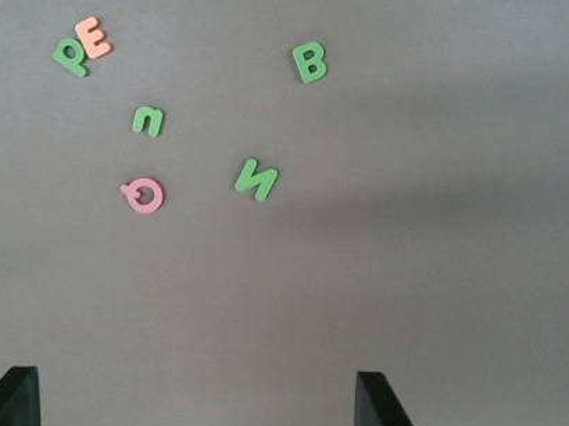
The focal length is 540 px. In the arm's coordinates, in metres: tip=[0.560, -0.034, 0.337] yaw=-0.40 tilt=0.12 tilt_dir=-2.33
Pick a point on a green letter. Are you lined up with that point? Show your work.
Green letter: pixel (250, 178)
Going straight down, the gripper lands at: (235, 190)
Offset right in the picture ≈ 0.013 m
Offset up in the picture ≈ 0.012 m
Picture right, in the arm's axes = (cos(yaw), sin(yaw)) = (cos(-0.40), sin(-0.40)) = (0.921, -0.389)
Picture up, in the arm's axes = (-sin(yaw), cos(yaw)) = (0.389, 0.921)
Move = offset right × picture right + offset up × picture up = 0.013 × (0.921, -0.389) + 0.012 × (0.389, 0.921) = (0.017, 0.006) m
Goal = tip + move = (0.560, -0.034) + (0.017, 0.006) = (0.577, -0.028) m
Distance to move = √(0.017² + 0.006²) = 0.018 m
Lined up (within 0.02 m)? 0.018 < 0.02, so yes
